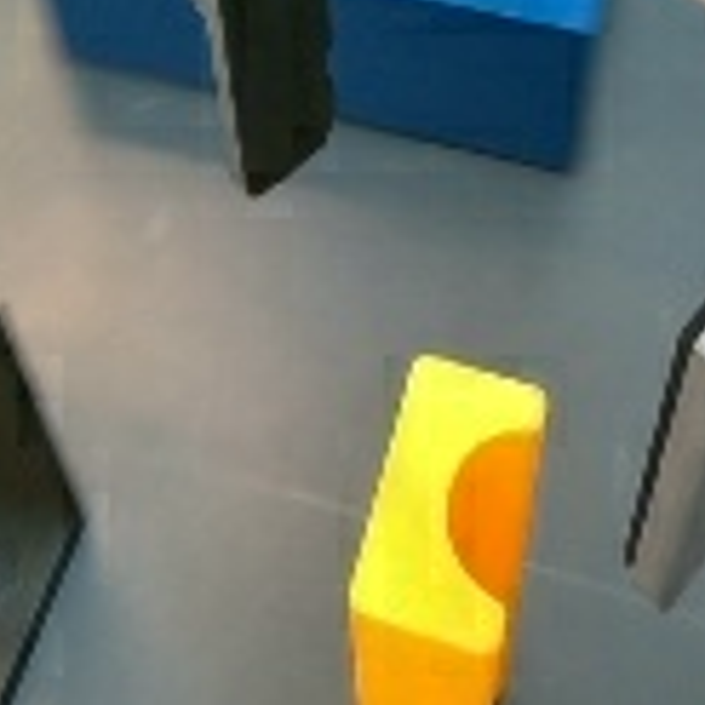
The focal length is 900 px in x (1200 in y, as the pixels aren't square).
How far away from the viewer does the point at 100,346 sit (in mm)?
331

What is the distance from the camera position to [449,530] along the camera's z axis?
0.605 feet

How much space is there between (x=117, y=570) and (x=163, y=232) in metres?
0.11

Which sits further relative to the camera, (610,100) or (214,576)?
(610,100)

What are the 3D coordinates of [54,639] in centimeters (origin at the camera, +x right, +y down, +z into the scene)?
(-9.1, 6.6, 27.3)

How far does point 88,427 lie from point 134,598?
0.06m

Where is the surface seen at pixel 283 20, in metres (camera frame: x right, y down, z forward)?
(-0.011, -0.040, 0.150)

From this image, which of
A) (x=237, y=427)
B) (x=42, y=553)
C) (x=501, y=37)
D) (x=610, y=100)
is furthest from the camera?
(x=610, y=100)

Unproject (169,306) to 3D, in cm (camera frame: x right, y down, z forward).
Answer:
(-6.7, -1.2, 33.8)

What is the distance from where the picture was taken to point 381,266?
1.125ft

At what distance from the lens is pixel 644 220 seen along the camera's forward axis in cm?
34.8

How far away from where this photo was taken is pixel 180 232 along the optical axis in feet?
1.17

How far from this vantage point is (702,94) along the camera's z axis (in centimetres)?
38.4

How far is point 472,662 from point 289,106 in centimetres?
8.0

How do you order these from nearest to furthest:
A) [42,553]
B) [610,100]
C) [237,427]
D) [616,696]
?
1. [616,696]
2. [42,553]
3. [237,427]
4. [610,100]

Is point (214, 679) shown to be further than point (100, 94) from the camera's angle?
No

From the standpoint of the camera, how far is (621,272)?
1.102ft

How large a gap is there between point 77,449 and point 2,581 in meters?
0.04

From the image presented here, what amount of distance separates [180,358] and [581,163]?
170mm

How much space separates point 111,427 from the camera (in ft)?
1.03

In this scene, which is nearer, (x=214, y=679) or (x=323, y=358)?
(x=214, y=679)

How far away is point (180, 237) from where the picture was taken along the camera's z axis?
357 millimetres

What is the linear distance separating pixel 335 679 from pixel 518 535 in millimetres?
84
